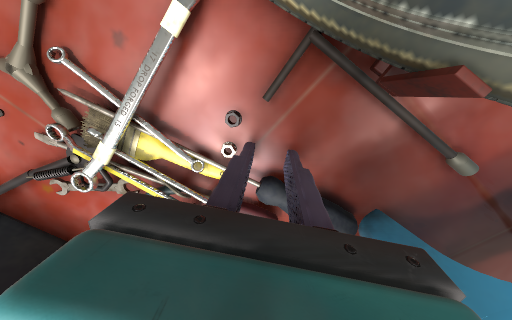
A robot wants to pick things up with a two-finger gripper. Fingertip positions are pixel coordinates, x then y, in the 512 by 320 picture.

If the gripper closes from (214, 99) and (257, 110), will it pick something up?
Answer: No

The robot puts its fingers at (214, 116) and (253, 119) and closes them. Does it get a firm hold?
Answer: Yes

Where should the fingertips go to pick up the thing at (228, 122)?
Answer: [[221, 104], [246, 131]]

